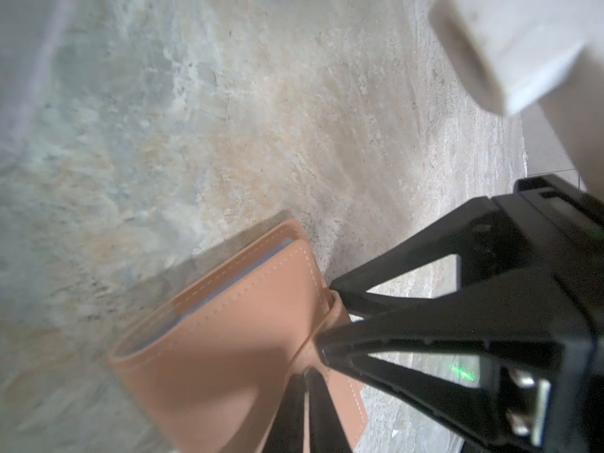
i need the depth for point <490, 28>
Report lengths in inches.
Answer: It's 2.1 inches away.
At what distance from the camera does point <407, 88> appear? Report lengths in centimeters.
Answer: The camera is 17.2 centimeters from point <407, 88>.
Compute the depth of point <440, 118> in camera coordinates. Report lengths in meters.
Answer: 0.203 meters, roughly.
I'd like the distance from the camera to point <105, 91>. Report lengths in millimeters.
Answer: That's 76 millimeters.
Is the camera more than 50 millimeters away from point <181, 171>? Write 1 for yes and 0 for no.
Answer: 1
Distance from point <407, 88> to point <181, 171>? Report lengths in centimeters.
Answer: I get 15.6 centimeters.
